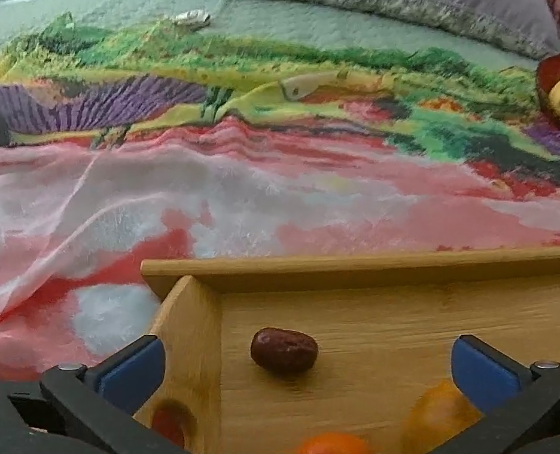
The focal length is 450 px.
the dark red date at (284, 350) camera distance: 19.7 cm.
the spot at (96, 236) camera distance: 27.0 cm.
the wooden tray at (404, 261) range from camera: 24.0 cm.
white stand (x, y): White stand not visible.
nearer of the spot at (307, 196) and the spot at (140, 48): The spot at (307, 196).
